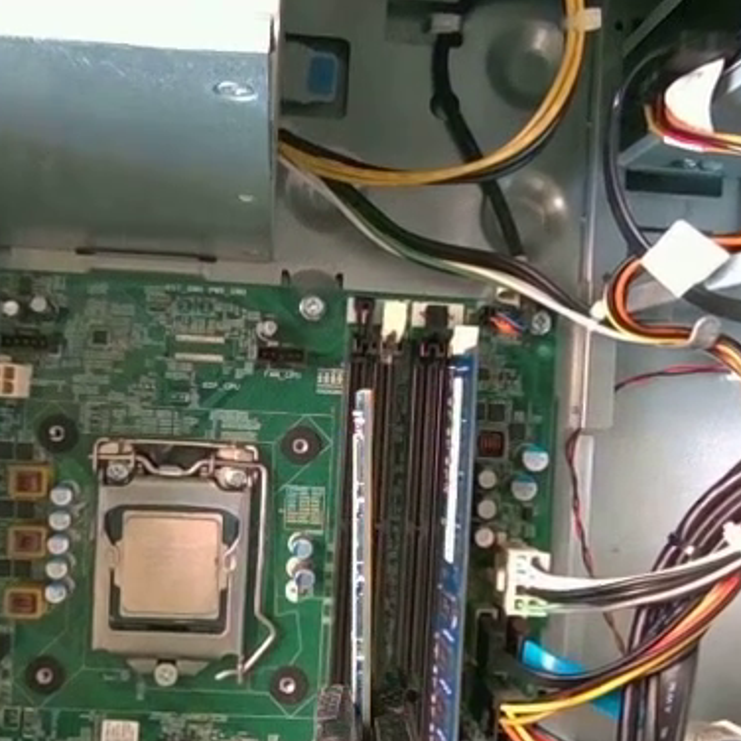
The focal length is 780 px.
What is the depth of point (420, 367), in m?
0.241
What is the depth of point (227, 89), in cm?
11.6
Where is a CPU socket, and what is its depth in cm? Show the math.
Position in the image: (180, 552)
Edge pixels: (177, 666), (182, 442)
Size in the image = sqrt((182 - 177)^2 + (666 - 442)^2) = 224 px
True size ≈ 6.9 cm
Depth = focal length * true size / size in the image = 780 * 6.9 / 224 = 24.0 cm
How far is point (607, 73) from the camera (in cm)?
25.7
